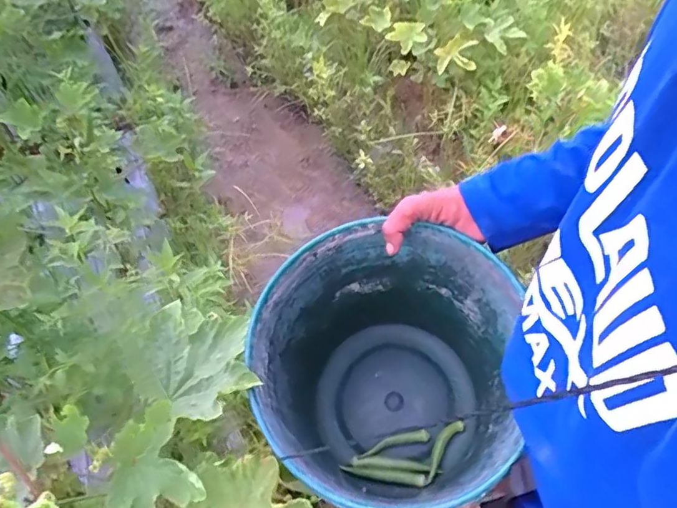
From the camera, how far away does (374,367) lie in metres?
0.78

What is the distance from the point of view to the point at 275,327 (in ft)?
1.88

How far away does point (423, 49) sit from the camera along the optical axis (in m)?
1.52

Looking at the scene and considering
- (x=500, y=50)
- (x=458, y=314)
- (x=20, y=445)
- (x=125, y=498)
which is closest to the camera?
(x=125, y=498)

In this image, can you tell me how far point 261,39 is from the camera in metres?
1.95

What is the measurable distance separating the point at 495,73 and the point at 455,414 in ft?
3.79

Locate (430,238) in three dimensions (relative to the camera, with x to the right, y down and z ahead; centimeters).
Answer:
(10.4, -1.7, 56.4)

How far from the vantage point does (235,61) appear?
2283 mm

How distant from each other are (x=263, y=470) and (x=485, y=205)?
336 millimetres

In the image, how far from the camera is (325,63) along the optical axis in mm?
1507

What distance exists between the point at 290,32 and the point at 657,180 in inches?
77.75

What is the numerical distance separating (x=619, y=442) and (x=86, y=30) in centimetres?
228.9

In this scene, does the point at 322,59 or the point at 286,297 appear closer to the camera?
the point at 286,297

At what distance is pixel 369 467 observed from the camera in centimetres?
71.5

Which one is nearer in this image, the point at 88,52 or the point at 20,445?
the point at 20,445

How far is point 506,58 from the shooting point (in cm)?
151.3

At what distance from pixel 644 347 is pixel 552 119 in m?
1.36

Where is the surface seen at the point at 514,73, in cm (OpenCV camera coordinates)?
(53.0, -54.2, 150.4)

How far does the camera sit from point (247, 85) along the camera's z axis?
2057 mm

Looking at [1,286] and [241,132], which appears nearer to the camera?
[1,286]

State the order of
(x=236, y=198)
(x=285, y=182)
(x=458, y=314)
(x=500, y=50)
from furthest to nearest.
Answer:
(x=285, y=182) > (x=236, y=198) > (x=500, y=50) > (x=458, y=314)

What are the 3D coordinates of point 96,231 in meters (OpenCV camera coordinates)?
(-0.342, -0.031, 0.705)

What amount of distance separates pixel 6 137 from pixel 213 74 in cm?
96.3
